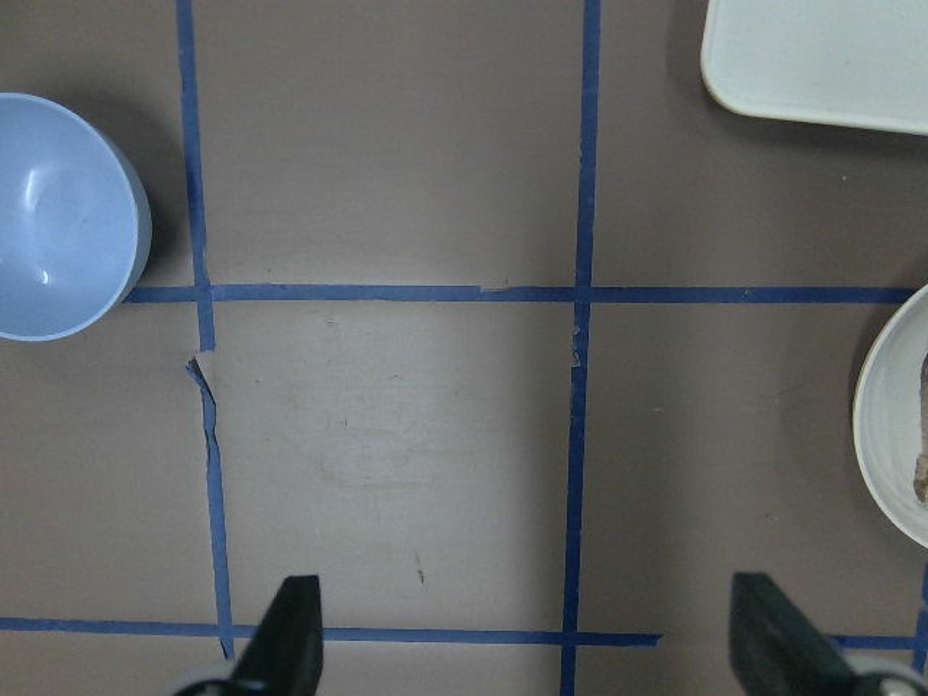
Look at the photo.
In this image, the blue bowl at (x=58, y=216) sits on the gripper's left.
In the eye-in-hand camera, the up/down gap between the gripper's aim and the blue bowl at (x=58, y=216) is 0.111 meters up.
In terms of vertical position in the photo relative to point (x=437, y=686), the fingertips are further up.
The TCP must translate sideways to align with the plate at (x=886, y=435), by 0.249 meters to the right.
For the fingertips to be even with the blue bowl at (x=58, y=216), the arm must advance 0.269 meters.
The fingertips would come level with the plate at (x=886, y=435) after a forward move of 0.263 meters.
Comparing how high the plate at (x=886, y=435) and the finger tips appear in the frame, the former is higher.
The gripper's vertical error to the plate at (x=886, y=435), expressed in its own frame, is 0.026 meters down.
